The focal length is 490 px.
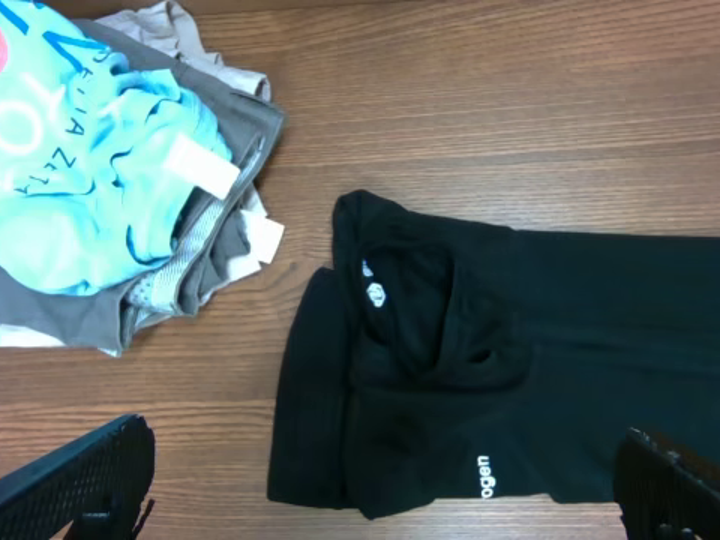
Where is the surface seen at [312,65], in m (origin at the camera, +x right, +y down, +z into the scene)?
(-0.045, -0.199, 0.476)

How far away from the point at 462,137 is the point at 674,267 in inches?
8.68

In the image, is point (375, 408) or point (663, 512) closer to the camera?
point (663, 512)

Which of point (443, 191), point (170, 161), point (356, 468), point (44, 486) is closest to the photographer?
point (44, 486)

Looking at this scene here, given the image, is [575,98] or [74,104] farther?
[575,98]

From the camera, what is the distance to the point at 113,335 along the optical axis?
1.221 ft

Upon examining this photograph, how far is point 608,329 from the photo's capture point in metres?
0.40

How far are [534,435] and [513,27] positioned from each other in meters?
0.38

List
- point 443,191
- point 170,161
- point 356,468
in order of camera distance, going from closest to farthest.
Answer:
point 170,161
point 356,468
point 443,191

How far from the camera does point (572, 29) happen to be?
0.46m

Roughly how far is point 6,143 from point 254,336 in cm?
23.7

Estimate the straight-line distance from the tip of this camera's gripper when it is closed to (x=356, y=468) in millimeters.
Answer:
339

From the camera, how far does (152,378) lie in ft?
1.47

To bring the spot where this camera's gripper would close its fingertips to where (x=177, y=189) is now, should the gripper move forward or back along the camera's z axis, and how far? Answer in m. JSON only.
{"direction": "forward", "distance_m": 0.259}

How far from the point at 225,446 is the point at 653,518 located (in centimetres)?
40.6

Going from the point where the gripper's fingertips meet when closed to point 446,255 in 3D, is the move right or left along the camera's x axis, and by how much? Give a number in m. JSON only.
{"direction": "right", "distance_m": 0.071}

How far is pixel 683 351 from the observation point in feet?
1.28

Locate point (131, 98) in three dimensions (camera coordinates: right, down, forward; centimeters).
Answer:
(-15.7, -11.8, 34.3)

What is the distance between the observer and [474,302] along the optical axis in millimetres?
407

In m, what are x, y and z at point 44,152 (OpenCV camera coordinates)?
(-0.236, -0.088, 0.376)

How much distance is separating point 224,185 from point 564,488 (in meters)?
0.36

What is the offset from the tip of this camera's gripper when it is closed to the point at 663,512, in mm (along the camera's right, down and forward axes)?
(46, 6, -17)

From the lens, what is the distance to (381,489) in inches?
15.72

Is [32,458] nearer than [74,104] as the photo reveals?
No

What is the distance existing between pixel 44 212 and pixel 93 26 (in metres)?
0.15

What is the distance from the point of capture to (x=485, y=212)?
43.9cm

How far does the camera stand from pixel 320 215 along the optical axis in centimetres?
45.4
